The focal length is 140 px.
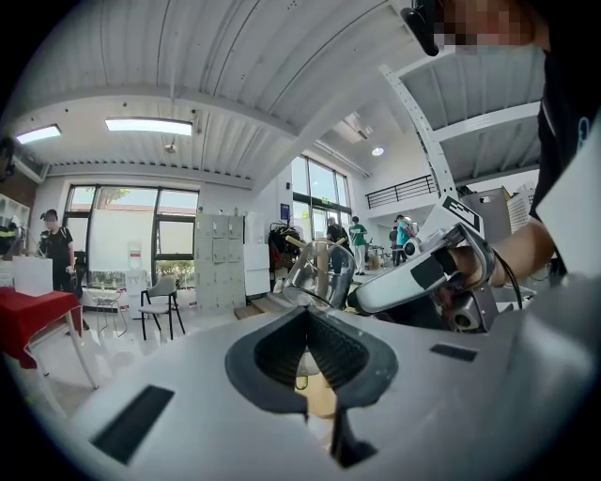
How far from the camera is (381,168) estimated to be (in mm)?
5930

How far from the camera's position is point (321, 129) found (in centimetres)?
162.4

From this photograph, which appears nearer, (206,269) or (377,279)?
(377,279)

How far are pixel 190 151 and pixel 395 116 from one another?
6.248 metres

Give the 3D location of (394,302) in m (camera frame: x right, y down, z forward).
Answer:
(0.068, 0.049, 0.089)

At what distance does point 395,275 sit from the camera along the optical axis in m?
0.098

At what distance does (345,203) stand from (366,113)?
371.5 cm

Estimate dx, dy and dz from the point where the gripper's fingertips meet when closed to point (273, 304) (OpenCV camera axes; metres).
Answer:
(-0.515, 1.107, 2.157)

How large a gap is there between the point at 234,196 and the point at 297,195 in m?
2.115

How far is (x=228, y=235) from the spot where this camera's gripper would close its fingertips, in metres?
2.801

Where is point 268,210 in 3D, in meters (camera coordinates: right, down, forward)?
(-0.912, -0.679, 3.575)

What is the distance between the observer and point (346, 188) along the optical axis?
641.2cm

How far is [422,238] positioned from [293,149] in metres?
2.331

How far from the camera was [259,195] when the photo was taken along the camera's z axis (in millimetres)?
3485

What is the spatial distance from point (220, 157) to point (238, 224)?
53.82 inches

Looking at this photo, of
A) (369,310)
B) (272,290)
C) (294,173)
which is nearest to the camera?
(369,310)

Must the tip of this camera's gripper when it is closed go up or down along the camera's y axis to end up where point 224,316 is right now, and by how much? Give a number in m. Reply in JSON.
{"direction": "down", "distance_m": 1.355}

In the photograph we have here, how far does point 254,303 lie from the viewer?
93.75 inches

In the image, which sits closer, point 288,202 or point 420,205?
point 288,202

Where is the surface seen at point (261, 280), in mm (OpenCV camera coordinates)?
(-846, 877, 2740)

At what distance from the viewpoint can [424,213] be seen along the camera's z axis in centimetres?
527.5

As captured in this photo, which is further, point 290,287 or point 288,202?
point 288,202

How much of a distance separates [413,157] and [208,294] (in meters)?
8.179

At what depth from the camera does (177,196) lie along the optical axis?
2.496 metres

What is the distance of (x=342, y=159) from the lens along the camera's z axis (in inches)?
223.45

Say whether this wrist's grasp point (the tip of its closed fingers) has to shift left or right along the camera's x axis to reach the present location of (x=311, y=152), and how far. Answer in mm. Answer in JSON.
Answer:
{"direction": "right", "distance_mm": 288}

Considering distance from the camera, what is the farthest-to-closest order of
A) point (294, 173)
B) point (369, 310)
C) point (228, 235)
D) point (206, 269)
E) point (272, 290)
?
1. point (294, 173)
2. point (272, 290)
3. point (228, 235)
4. point (206, 269)
5. point (369, 310)
